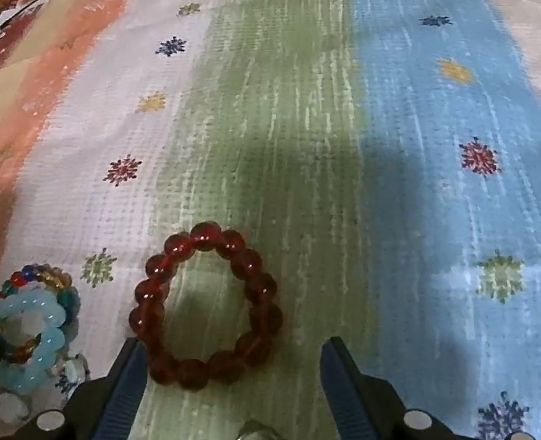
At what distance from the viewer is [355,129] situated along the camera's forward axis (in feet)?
0.61

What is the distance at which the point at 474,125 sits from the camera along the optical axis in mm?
173

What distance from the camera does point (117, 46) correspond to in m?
0.28

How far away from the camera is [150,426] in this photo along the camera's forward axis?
135mm

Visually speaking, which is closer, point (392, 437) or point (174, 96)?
point (392, 437)

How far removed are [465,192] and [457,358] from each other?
7.4 centimetres

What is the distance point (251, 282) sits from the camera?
15.5 cm

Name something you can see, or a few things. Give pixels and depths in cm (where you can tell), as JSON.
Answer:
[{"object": "red bead bracelet", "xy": [206, 304]}, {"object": "striped cloth", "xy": [421, 164], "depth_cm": 16.9}]

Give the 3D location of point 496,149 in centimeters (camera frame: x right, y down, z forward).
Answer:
(11.3, -3.7, 16.4)

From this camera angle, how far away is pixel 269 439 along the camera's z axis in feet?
0.41

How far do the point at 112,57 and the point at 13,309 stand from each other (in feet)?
0.69

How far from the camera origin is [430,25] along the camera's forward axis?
21.9 centimetres

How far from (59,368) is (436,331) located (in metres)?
0.17

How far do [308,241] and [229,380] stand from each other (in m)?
0.07

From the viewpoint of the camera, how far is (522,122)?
169 mm

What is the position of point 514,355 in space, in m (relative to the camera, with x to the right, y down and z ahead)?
(0.098, 0.050, 0.120)

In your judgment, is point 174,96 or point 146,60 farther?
point 146,60

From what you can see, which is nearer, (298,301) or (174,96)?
(298,301)
